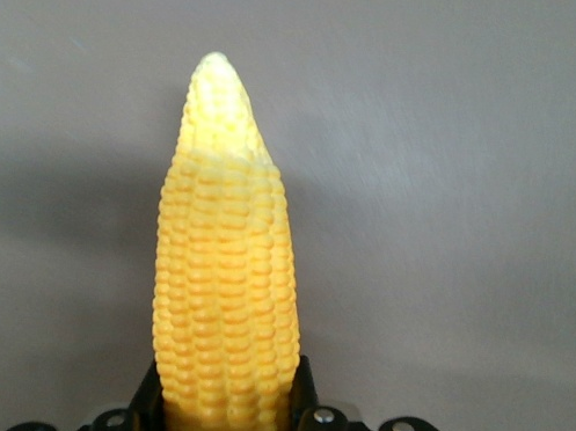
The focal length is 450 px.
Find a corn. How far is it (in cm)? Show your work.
Position in the image: (226, 329)
Opposite edges: (157, 272), (293, 272)
Apparent size = 293 - 157 = 136 px
True size: about 4.1 cm
Distance from the camera = focal length * true size / apparent size = 450 * 4.1 / 136 = 13.6 cm
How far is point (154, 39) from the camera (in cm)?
16.8
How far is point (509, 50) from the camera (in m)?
0.170
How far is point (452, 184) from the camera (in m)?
0.175
